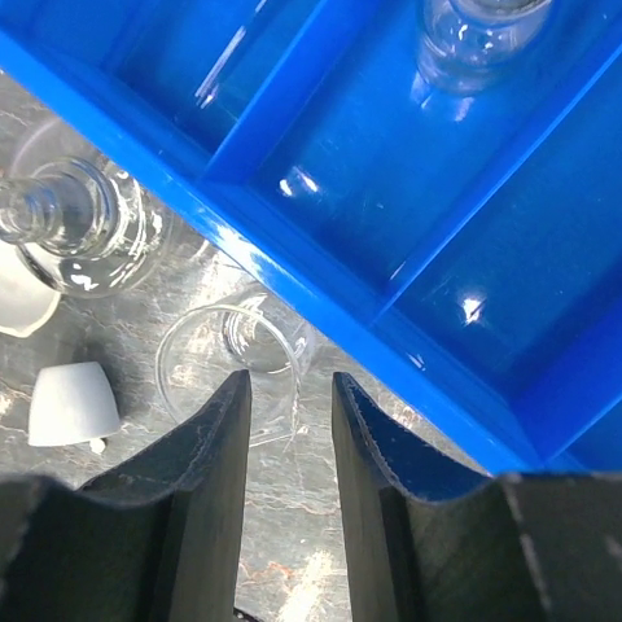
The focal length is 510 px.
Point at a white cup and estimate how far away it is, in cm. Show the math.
Location: (74, 404)
Edges: (65, 366), (75, 442)
Apparent size = sqrt((75 - 65)**2 + (442 - 366)**2) = 77 px
Physical size ~ 3.8 cm
Depth = focal length * physical size / apparent size = 510 * 3.8 / 77 = 25.2 cm
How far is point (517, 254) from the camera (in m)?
0.225
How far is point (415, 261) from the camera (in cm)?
20.3
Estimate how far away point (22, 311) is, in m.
0.258
